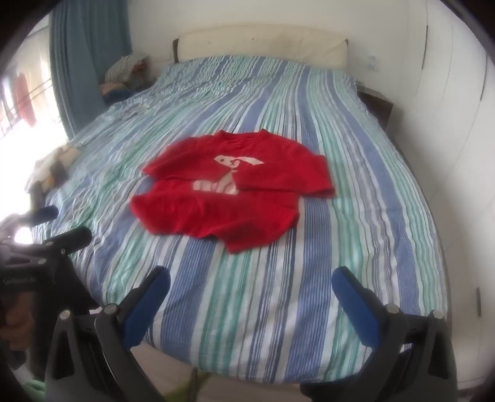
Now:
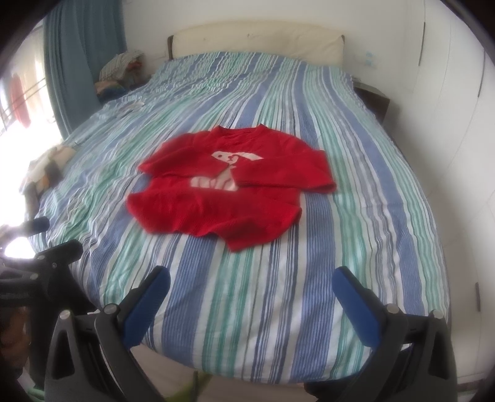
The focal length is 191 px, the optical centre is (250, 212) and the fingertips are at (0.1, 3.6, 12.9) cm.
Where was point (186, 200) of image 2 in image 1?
[187, 203]
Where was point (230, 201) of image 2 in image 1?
[230, 204]
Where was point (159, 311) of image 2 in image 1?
[159, 310]
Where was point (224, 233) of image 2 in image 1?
[223, 235]
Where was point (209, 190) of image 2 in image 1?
[211, 194]
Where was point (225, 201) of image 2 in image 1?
[226, 204]
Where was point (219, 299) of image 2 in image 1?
[217, 298]
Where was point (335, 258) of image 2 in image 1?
[331, 262]
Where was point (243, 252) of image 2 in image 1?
[241, 254]
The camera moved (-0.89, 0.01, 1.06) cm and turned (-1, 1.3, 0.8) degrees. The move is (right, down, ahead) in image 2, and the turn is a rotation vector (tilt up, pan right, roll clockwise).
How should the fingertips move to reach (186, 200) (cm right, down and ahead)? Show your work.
In image 1: (187, 203)
Lens distortion: small
With the camera's turn undone = (187, 203) rotated by (1, -1.3, -0.8) degrees = (182, 200)
Disparity in x = 182 - 186 = -4 px, too small to triangulate
Depth by eye: about 35.0 cm
Right of the camera: about -12.4 cm
Down from the camera: about -2.2 cm
From the fingertips = (right, down, depth) - fingertips = (-12.4, -2.2, 35.0) - (0.1, 3.6, 12.9) = (-12.5, -5.8, 22.1) cm
Between the fingers? no
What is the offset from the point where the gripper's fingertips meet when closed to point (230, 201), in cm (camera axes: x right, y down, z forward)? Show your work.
In image 1: (230, 204)
Lens distortion: small
With the camera's turn undone = (230, 204) rotated by (1, -1.3, -0.8) degrees = (225, 201)
Disparity in x = 225 - 230 = -5 px, too small to triangulate
Depth by eye: about 34.6 cm
Right of the camera = (x - centre x) * depth / focal length = (230 - 250) * 34.6 / 191 = -3.6 cm
Down from the camera = (y - centre y) * depth / focal length = (201 - 212) * 34.6 / 191 = -2.0 cm
From the fingertips = (right, down, depth) - fingertips = (-3.6, -2.0, 34.6) - (0.1, 3.6, 12.9) = (-3.7, -5.6, 21.7) cm
Between the fingers? no
